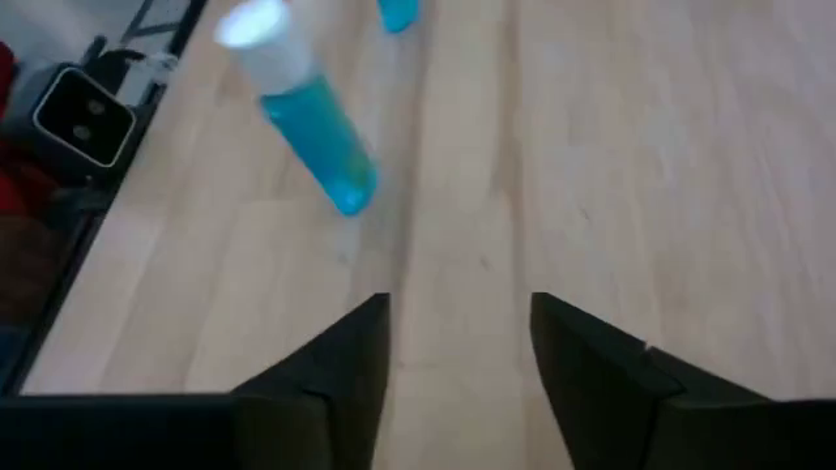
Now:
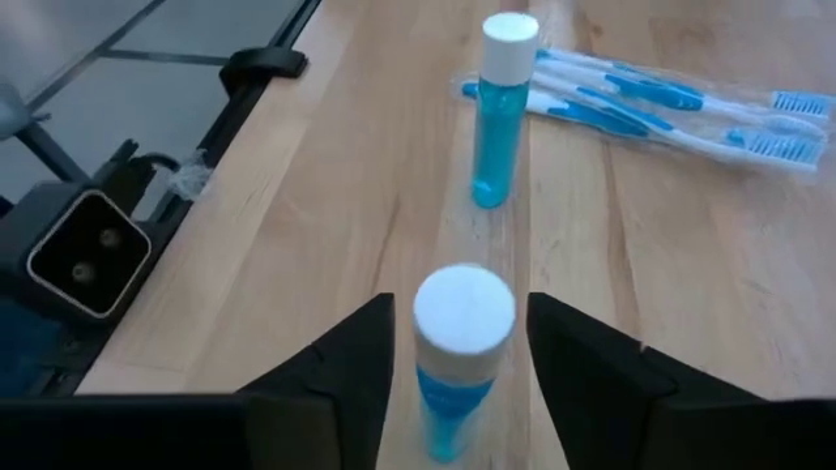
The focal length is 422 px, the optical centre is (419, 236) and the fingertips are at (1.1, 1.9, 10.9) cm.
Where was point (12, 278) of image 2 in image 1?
[23, 130]
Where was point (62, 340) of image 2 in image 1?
[89, 190]
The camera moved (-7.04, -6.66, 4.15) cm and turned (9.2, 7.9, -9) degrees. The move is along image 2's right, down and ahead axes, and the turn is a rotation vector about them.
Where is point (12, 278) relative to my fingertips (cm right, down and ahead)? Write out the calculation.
Match in image 1: (23, 130)
Lens distortion: small
Corrected for the turn = (23, 130) rotated by (-9.2, -7.9, 9) degrees = (-62, 118)
Disparity in y = 118 − 278 = -160 px
Pixels from centre = 118 − 236 = -118 px
Depth = (focal length × move down − pixels from centre × move ahead) / disparity = (422 × (-6.66) − (-118) × 4.15) / (-160) = (-2810.52 − (-489.7)) / (-160) = -2320.82 / (-160) = 14.5 cm
Right of the camera ≈ -14.2 cm
Down from the camera ≈ 1.5 cm
From the fingertips = (right, down, depth) − fingertips = (-14.2, 1.5, 14.5) − (1.1, 1.9, 10.9) = (-15.3, -0.4, 3.6) cm
Between the fingers? no
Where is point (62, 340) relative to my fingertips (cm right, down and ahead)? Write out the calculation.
Match in image 1: (89, 190)
Lens distortion: small
Corrected for the turn = (89, 190) rotated by (-9.2, -7.9, 9) degrees = (-2, 195)
Disparity in y = 195 − 340 = -145 px
Pixels from centre = 195 − 236 = -41 px
Depth = (focal length × move down − pixels from centre × move ahead) / disparity = (422 × (-6.66) − (-41) × 4.15) / (-145) = (-2810.52 − (-170.15)) / (-145) = -2640.37 / (-145) = 18.2 cm
Right of the camera ≈ -15.7 cm
Down from the camera ≈ 4.5 cm
From the fingertips = (right, down, depth) − fingertips = (-15.7, 4.5, 18.2) − (1.1, 1.9, 10.9) = (-16.8, 2.6, 7.3) cm
Between the fingers? no
